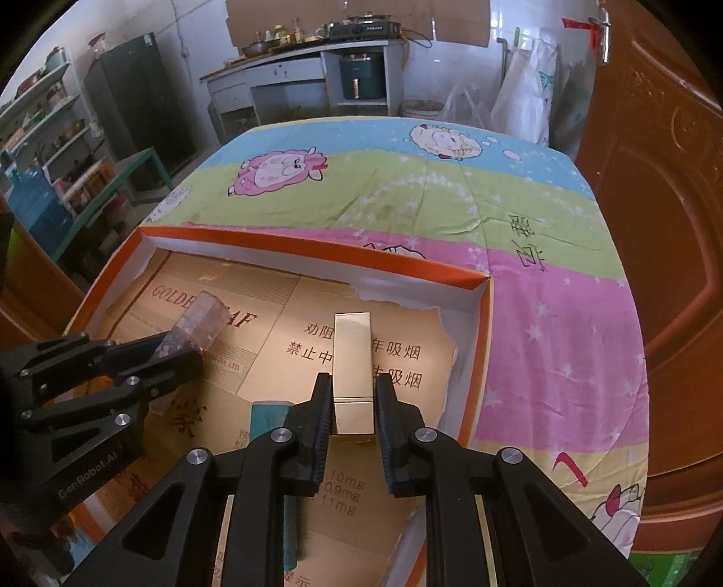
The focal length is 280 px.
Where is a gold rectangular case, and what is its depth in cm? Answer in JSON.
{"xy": [353, 361], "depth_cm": 12.1}
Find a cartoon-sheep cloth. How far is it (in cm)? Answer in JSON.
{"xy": [452, 198], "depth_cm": 21.3}
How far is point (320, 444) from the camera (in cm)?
7.6
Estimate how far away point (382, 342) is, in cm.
14.2
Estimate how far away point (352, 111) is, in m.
1.277
